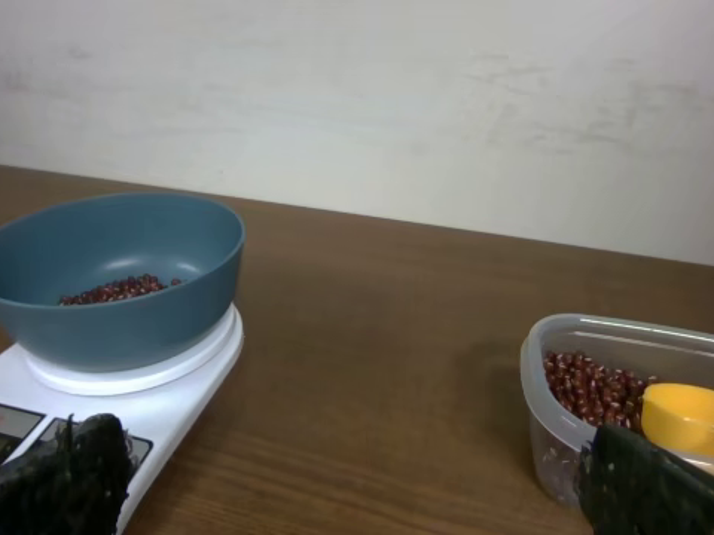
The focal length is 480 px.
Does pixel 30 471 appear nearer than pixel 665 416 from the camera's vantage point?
Yes

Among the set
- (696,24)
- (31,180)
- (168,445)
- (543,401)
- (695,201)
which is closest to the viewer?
(543,401)

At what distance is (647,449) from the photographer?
7.7cm

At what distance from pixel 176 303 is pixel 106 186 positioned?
50.3 centimetres

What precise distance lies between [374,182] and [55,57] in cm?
46.3

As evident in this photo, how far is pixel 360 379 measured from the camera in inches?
14.40

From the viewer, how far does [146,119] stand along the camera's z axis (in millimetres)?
658

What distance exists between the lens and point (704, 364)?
303 millimetres

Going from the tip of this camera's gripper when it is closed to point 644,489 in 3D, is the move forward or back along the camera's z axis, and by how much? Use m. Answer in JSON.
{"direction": "back", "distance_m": 0.018}

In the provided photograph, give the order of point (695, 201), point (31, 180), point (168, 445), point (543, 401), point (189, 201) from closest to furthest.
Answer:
point (543, 401)
point (168, 445)
point (189, 201)
point (695, 201)
point (31, 180)

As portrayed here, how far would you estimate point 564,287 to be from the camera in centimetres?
50.1

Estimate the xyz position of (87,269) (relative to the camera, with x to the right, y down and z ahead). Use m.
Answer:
(-0.213, 0.002, 0.381)

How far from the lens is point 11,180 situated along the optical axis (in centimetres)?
69.7

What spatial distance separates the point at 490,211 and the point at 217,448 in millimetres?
430

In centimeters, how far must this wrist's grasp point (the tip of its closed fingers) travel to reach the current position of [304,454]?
22.7

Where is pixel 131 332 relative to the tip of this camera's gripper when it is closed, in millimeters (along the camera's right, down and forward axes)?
(-129, 2, 181)

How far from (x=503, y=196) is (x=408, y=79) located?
18.0cm

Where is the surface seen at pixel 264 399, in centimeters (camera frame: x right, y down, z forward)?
(-6.6, 9.3, 34.4)

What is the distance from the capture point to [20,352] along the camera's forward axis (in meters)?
0.338

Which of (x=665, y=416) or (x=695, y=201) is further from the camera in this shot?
(x=695, y=201)

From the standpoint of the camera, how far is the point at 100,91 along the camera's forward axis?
0.655m

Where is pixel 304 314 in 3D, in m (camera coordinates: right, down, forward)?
(-0.048, 0.042, 0.439)

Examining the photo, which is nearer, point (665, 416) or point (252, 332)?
point (665, 416)

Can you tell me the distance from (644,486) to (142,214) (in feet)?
1.302

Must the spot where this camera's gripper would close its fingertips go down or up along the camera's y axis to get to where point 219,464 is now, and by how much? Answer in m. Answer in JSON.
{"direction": "down", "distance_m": 0.085}

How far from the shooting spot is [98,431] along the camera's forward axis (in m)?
0.086

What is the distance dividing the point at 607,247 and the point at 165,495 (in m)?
0.539
